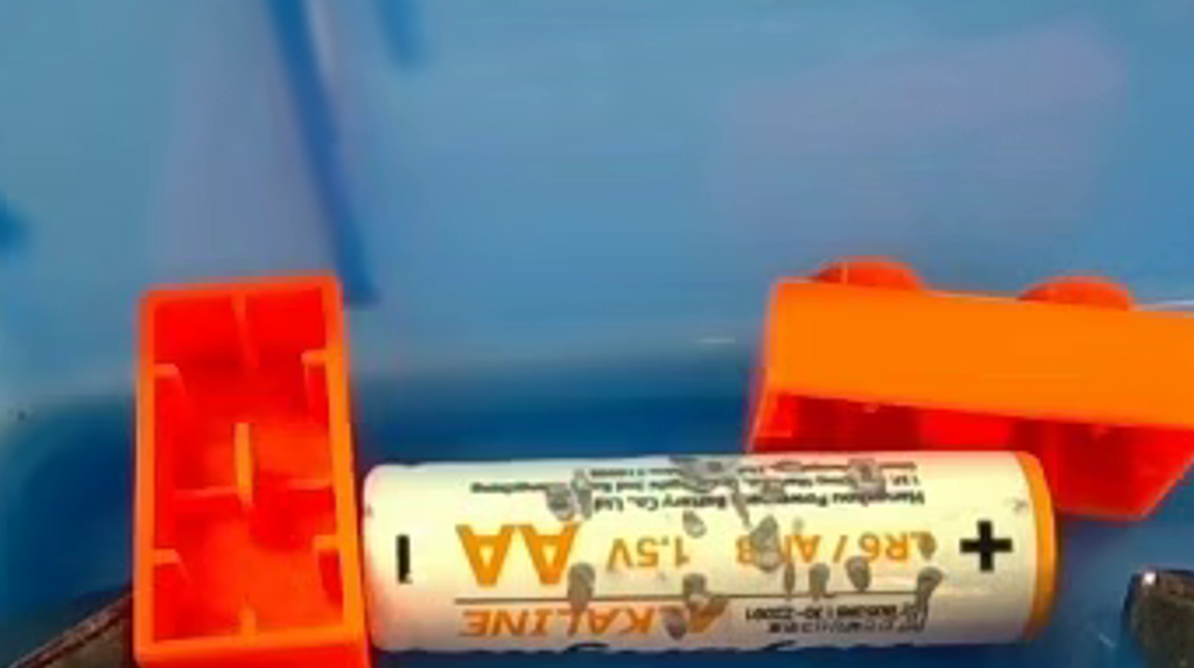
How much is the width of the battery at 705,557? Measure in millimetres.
15 millimeters
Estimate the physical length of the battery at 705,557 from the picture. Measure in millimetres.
52 millimeters
